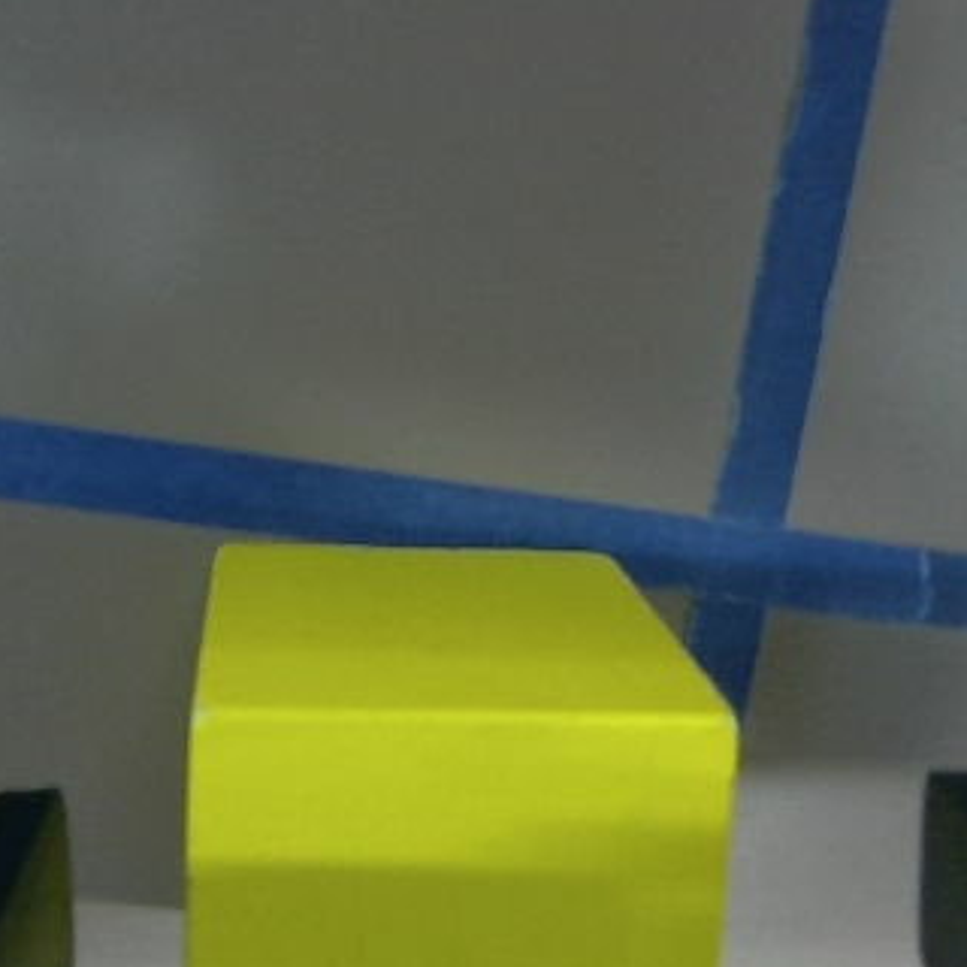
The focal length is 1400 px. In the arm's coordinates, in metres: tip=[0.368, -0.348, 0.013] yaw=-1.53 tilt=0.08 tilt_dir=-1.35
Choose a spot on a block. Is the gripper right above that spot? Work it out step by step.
Block: pixel (457, 787)
Going straight down, the gripper lands at: (485, 813)
Gap right in the picture ~ -0.007 m
Gap up in the picture ~ 0.019 m
Picture right, in the arm's axes = (cos(yaw), sin(yaw)) = (cos(-1.53), sin(-1.53)) = (0.041, -0.999)
Picture up, in the arm's axes = (-sin(yaw), cos(yaw)) = (0.999, 0.041)
Move = gap right * picture right + gap up * picture up = -0.007 * (0.041, -0.999) + 0.019 * (0.999, 0.041) = (0.019, 0.008) m
New position = tip + move = (0.368, -0.348) + (0.019, 0.008) = (0.387, -0.340) m
Length of the move = sqrt(0.019**2 + 0.008**2) = 0.021 m
Lined up (within 0.02 m)? 0.021 >= 0.02, so no
